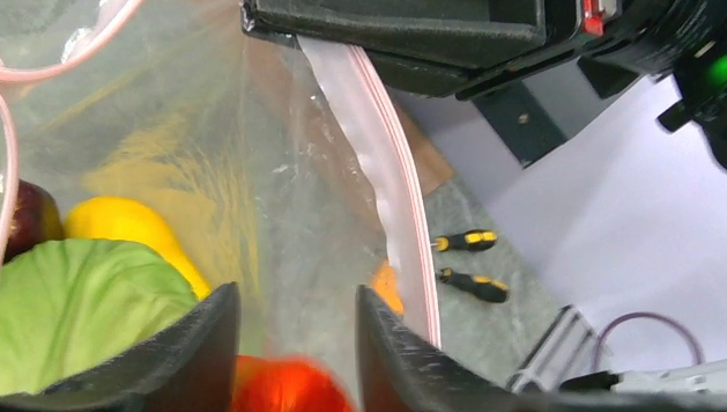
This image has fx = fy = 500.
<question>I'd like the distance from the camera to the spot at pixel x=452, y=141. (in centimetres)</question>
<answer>Close to 80.3 centimetres.</answer>
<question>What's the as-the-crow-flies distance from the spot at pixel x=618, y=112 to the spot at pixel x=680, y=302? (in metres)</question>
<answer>Roughly 0.261 metres in a straight line.</answer>
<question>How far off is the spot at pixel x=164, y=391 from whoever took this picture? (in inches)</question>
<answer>The camera is 2.8 inches from the spot at pixel x=164, y=391.</answer>
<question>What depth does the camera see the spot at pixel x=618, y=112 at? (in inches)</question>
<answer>Roughly 25.8 inches.</answer>
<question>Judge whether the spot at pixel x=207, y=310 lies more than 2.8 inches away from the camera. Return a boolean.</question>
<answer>true</answer>
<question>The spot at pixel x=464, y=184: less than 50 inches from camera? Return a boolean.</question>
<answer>true</answer>
